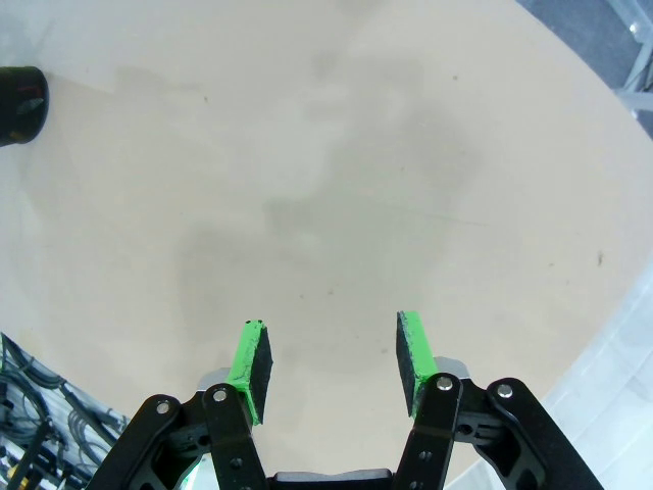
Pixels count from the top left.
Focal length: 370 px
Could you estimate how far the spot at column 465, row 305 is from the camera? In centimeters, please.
Approximately 33.0 cm
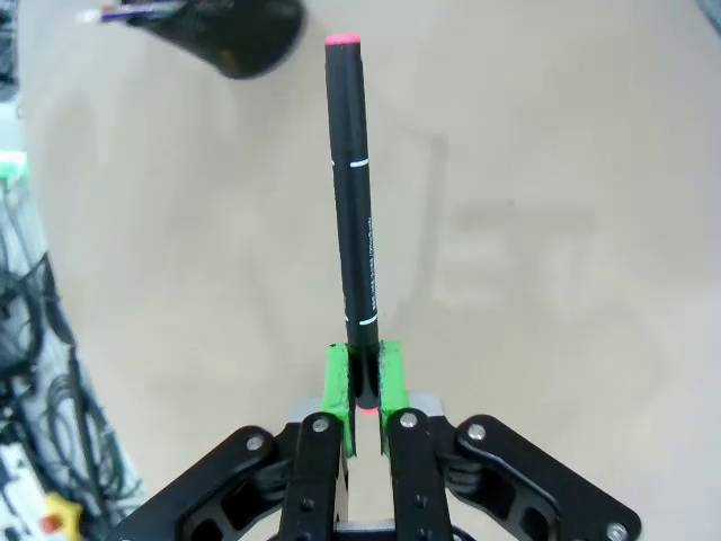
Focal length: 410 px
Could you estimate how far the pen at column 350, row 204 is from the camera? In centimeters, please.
Approximately 11.2 cm
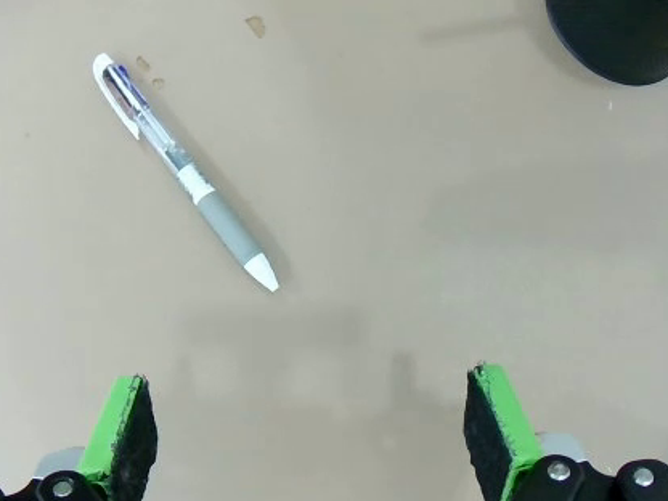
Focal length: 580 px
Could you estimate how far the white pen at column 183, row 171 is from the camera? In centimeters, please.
Approximately 24.7 cm
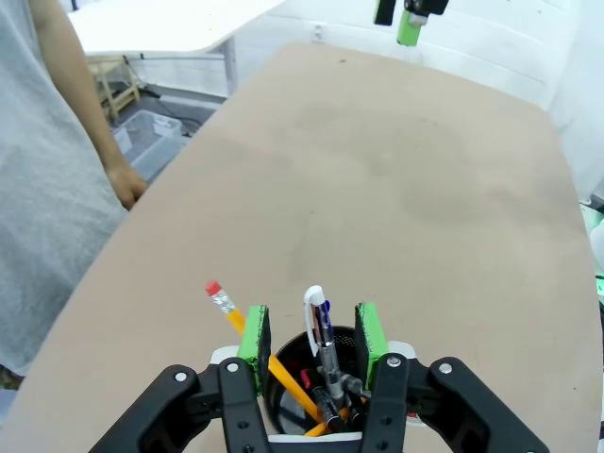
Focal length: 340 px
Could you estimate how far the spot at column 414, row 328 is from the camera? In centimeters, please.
Approximately 29.6 cm
